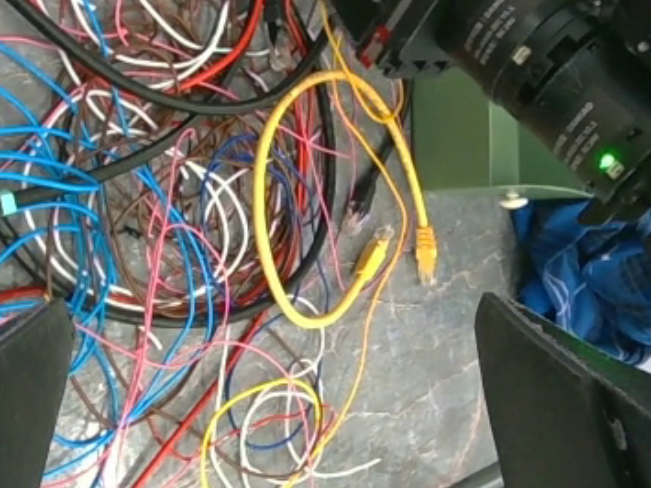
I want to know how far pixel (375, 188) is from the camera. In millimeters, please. Somewhere near 452mm.
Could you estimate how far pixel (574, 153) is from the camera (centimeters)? About 29cm.
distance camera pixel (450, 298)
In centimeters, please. About 55cm.
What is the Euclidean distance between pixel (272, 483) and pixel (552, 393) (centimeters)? My estimate is 30cm.
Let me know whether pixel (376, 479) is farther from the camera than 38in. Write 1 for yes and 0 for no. 0
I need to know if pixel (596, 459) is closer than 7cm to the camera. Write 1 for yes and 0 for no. 0
